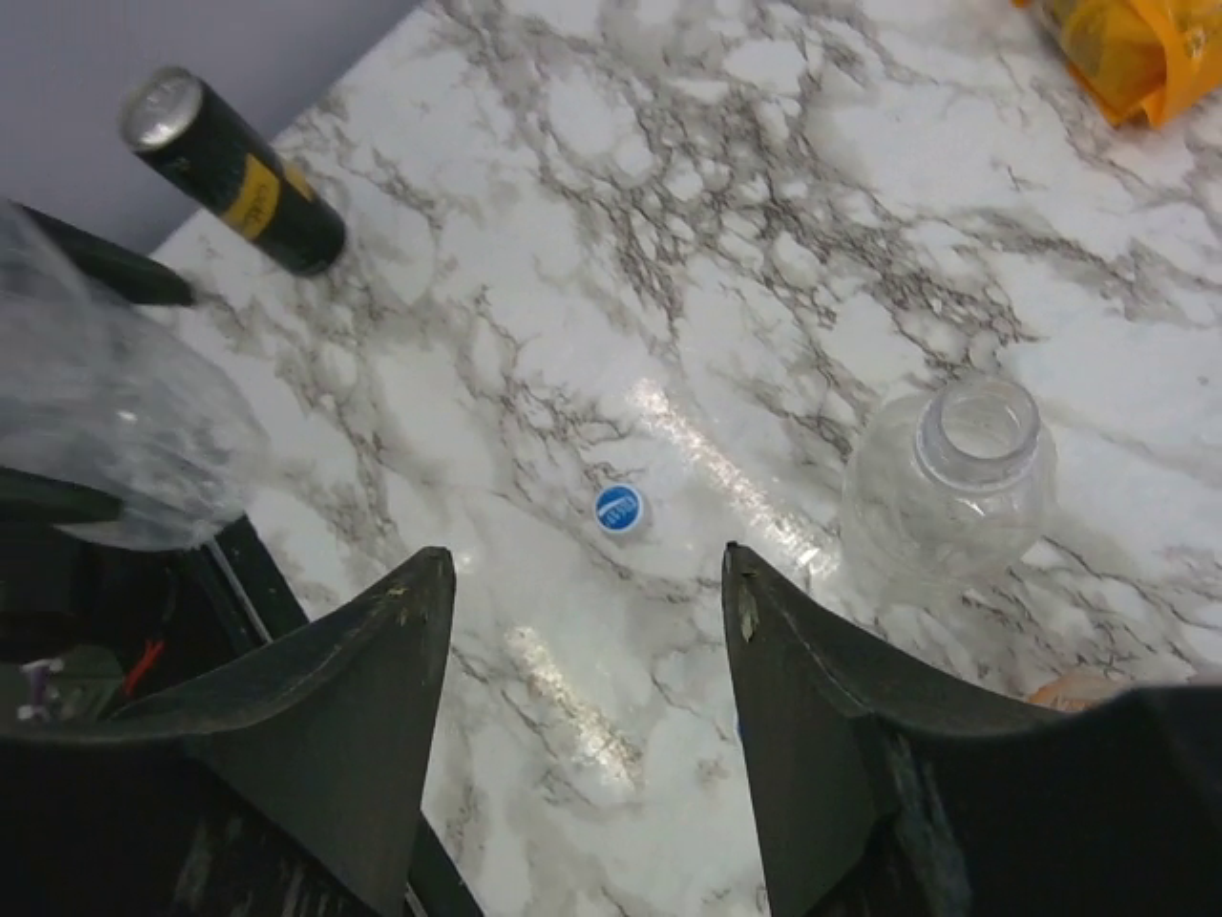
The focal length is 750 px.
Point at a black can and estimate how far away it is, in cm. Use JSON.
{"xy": [176, 123], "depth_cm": 40.2}
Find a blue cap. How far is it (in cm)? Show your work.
Pixel: (617, 507)
Edge pixels: (618, 484), (618, 533)
Size in the image = 533 - 484 = 49 px
Real size ~ 2.7 cm
Depth = focal length * real size / size in the image = 750 * 2.7 / 49 = 41.3 cm
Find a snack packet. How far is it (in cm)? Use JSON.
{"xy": [1142, 56], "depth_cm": 37.4}
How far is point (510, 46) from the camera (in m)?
0.548
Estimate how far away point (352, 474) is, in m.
0.485
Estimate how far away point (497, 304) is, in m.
0.489
